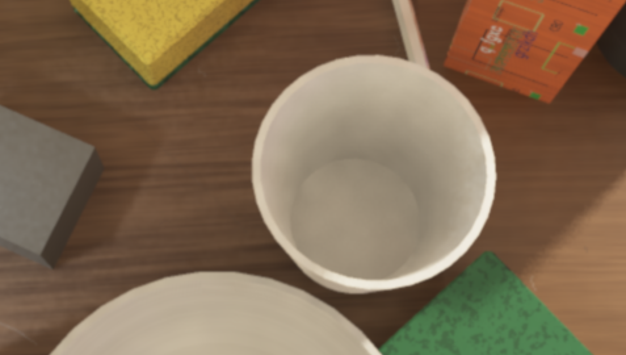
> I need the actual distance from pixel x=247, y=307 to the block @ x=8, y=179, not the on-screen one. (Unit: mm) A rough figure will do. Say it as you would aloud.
one hundred fifteen millimetres
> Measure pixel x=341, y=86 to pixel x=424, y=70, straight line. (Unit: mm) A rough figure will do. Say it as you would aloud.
thirty-four millimetres
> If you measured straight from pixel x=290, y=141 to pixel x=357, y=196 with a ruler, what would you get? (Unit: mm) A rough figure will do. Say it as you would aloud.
fifty-eight millimetres
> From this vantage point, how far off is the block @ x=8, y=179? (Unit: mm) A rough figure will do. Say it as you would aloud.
four hundred seventy millimetres
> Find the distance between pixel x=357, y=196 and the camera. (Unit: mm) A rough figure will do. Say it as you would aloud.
five hundred four millimetres
